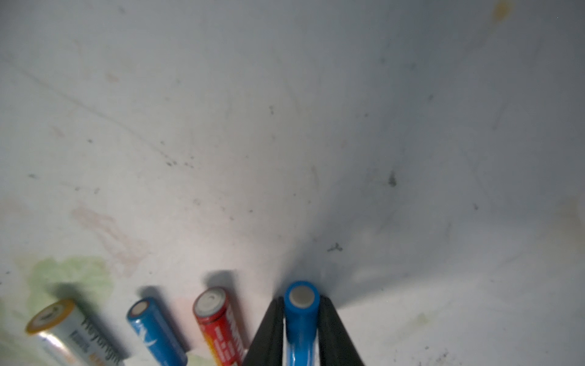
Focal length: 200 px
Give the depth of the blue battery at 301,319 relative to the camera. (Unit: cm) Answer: Maybe 7.9 centimeters.
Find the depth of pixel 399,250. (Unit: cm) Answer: Maybe 8.3 centimeters.
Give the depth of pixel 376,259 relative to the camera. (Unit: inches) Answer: It's roughly 3.4 inches from the lens.
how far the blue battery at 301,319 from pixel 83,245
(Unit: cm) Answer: Estimated: 8.9 centimeters.
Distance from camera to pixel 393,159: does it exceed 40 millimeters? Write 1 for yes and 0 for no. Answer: 1
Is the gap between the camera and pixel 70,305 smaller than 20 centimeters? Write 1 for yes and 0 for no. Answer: 1
